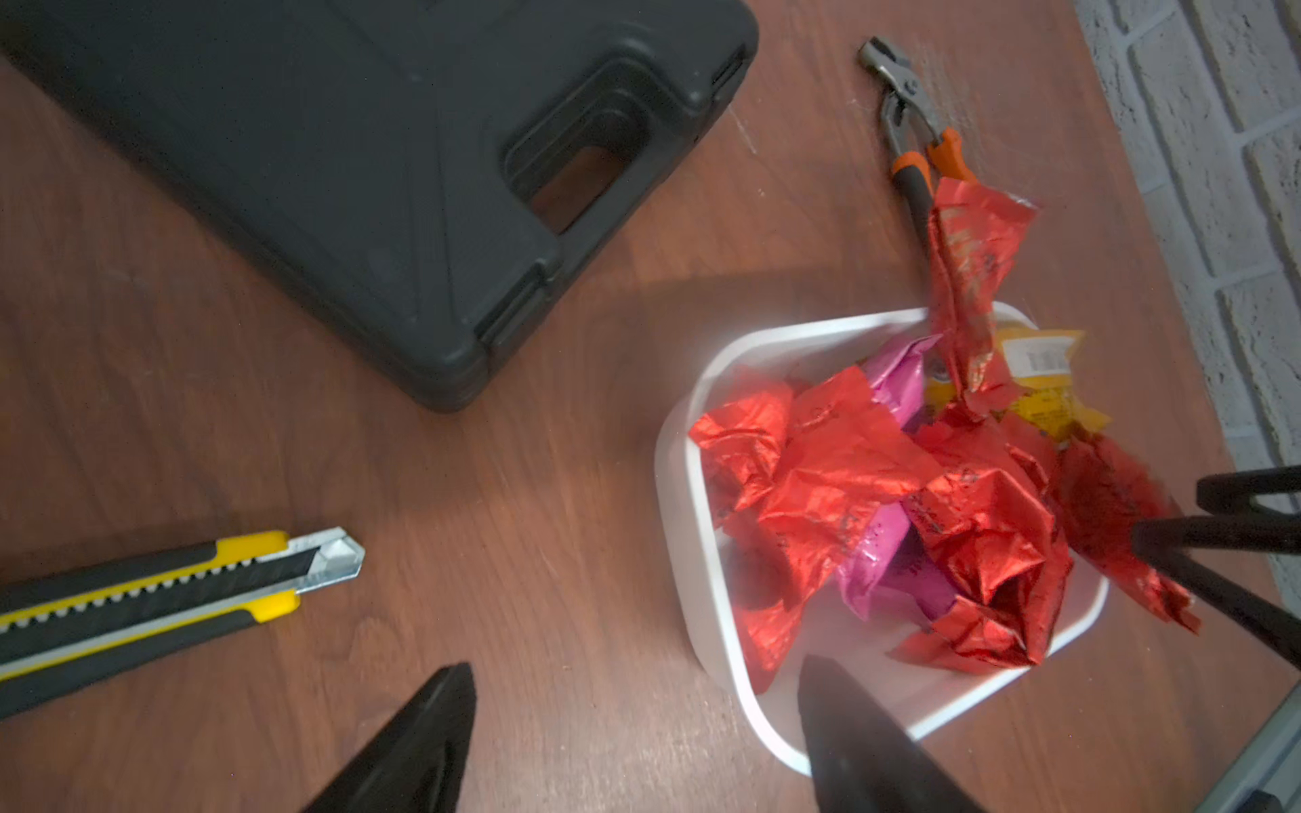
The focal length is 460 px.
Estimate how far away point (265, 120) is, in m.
0.143
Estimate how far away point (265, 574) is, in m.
0.165
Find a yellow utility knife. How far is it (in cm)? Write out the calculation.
Position in the image: (129, 624)
Opposite edges: (152, 554), (186, 646)
Size in pixels = sqrt((186 - 152)^2 + (646 - 554)^2) = 98 px
True size ≈ 3.2 cm
Distance = focal length * true size / size in pixels = 460 * 3.2 / 98 = 15.0 cm
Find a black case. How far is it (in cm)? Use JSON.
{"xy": [363, 131], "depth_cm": 15.2}
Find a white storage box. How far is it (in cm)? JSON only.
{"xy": [923, 696], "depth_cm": 19.7}
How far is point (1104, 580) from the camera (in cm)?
23.7
